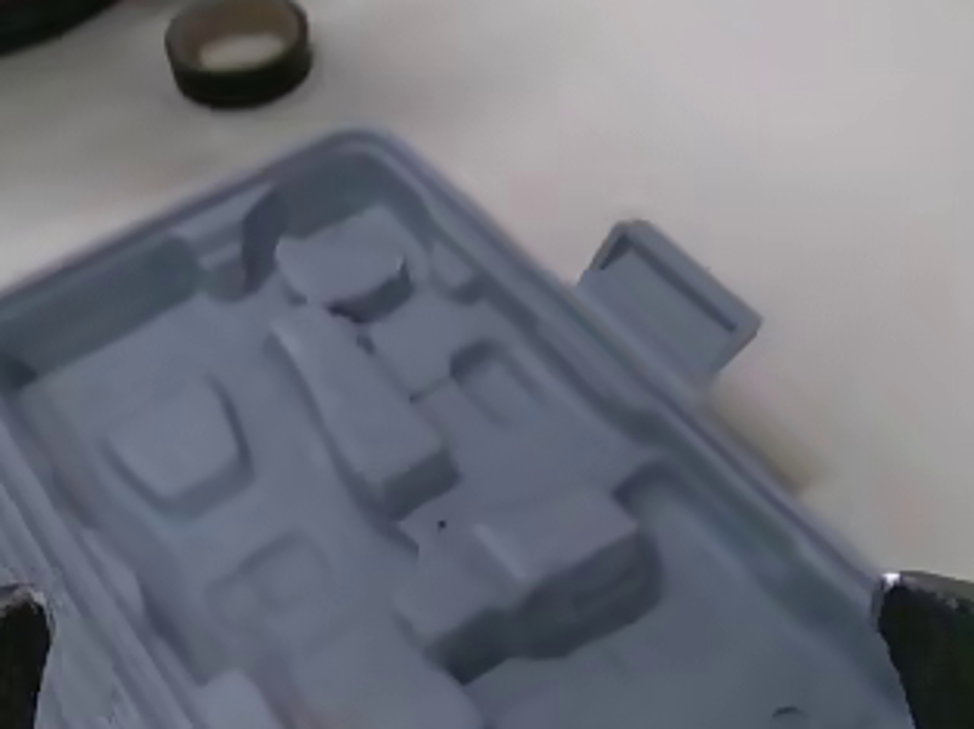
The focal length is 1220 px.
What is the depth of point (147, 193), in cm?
32.5
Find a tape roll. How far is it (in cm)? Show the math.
Location: (259, 29)
Endpoints: (176, 72), (308, 27)
Apparent size = √((308 - 176)² + (72 - 27)²) = 139 px
True size ≈ 4.0 cm
Distance from the camera = focal length · true size / apparent size = 1220 · 4.0 / 139 = 35.1 cm
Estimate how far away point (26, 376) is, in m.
0.28
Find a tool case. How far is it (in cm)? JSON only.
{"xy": [466, 680], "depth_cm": 22.6}
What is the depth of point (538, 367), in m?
0.27
